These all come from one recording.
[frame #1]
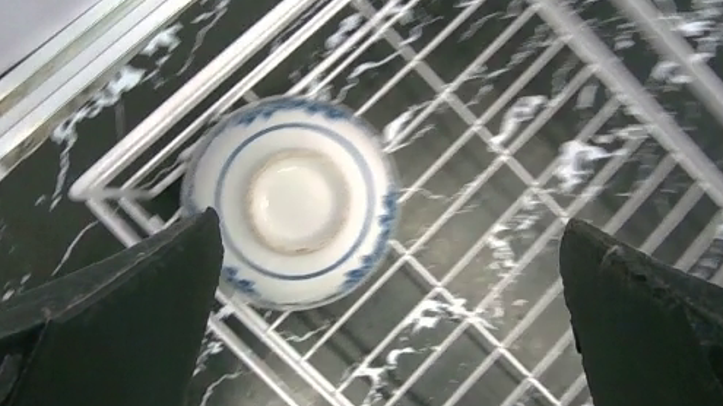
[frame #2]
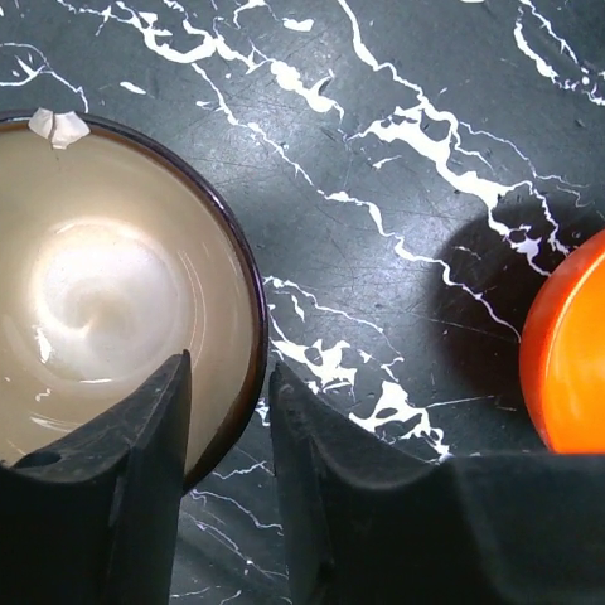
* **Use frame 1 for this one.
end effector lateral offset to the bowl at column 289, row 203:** Left by 4.7 centimeters.
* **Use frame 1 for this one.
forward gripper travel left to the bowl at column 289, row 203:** 6.9 centimeters.
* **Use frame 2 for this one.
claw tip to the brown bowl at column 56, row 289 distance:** 6.4 centimeters.
